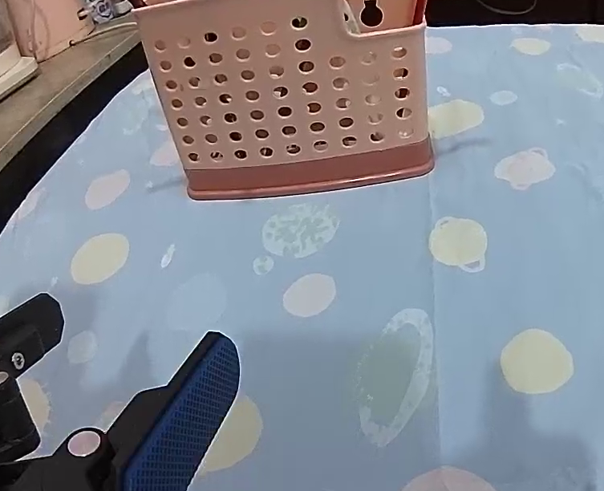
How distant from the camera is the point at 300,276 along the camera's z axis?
0.290 metres

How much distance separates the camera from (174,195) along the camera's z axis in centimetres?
38.4

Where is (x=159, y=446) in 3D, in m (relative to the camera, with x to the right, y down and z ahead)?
(-0.027, 0.035, 0.080)

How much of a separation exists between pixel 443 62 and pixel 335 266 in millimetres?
276

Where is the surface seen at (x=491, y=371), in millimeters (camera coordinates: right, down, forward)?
(85, 60, 214)

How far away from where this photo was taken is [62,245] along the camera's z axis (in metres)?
0.377

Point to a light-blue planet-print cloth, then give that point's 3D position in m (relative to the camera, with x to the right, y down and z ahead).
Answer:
(598,173), at (0.195, -0.046, 0.285)

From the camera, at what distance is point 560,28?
0.468m

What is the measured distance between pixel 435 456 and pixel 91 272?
0.874ft

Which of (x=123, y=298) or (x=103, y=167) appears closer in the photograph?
(x=123, y=298)

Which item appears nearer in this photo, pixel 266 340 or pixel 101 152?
pixel 266 340

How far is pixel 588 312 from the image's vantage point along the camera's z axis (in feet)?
0.714

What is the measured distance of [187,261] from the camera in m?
0.326

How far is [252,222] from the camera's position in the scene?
0.336m

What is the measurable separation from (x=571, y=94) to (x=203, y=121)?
30.1 cm

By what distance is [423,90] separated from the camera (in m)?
0.301

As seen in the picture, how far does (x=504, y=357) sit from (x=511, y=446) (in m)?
0.046

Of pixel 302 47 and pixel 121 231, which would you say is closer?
pixel 302 47
